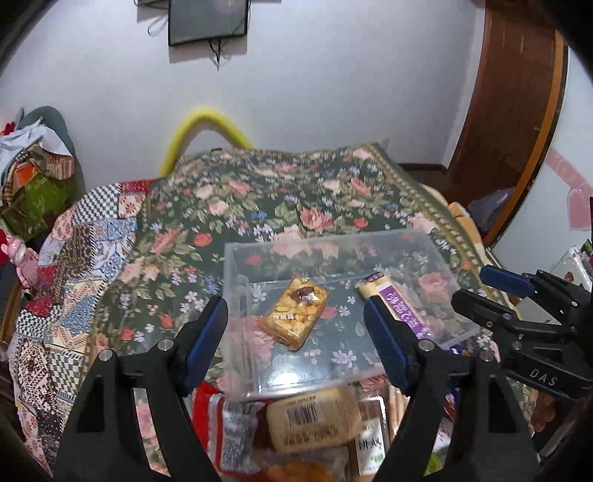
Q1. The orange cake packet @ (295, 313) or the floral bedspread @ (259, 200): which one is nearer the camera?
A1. the orange cake packet

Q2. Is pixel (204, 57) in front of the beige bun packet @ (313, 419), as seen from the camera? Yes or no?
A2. no

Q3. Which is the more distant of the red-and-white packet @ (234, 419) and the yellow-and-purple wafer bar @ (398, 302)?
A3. the yellow-and-purple wafer bar

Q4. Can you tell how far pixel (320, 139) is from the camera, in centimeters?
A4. approximately 140.8 cm

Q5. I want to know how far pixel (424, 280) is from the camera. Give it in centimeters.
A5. approximately 27.3 cm

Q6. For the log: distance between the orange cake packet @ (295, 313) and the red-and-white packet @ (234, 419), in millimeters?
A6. approximately 128 mm

